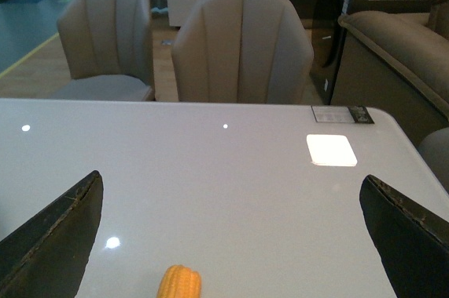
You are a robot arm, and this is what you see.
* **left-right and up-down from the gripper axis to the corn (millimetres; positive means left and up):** (36, -284)
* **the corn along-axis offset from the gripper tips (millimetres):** 140
